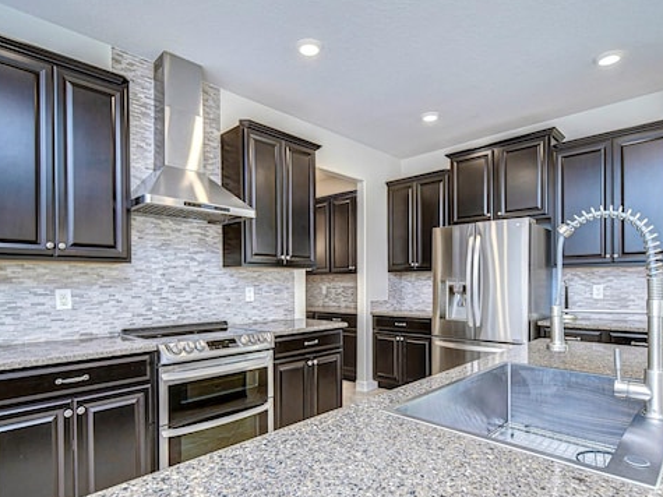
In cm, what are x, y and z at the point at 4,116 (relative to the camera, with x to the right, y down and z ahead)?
(-163, -65, 211)

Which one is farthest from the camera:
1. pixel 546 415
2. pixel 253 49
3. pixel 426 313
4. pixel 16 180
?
pixel 426 313

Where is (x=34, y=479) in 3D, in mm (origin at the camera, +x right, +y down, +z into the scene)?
(-1336, 1043, 1815)

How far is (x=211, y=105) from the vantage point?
3.32 meters

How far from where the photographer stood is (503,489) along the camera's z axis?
2.11 feet

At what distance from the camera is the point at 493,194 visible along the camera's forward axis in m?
3.94

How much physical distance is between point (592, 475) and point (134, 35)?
10.4ft

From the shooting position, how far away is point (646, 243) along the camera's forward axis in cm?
106

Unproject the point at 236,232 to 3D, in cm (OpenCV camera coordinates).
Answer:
(-73, -12, 316)

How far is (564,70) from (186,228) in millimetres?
3058

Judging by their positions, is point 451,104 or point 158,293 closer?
point 158,293

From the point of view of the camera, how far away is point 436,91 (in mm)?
3406

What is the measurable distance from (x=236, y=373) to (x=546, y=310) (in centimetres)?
278

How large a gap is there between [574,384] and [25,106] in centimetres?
282

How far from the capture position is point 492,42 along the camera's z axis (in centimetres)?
270

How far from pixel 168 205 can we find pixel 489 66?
8.01ft

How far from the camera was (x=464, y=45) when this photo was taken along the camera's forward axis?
2.73 metres

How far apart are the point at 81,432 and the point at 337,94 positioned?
294 centimetres

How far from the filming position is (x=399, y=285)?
5.21 meters

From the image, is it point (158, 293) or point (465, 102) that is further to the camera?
point (465, 102)

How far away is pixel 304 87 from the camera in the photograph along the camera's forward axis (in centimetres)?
336

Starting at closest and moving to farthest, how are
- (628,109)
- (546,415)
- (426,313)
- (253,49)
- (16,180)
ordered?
(546,415) < (16,180) < (253,49) < (628,109) < (426,313)

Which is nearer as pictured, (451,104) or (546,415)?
(546,415)
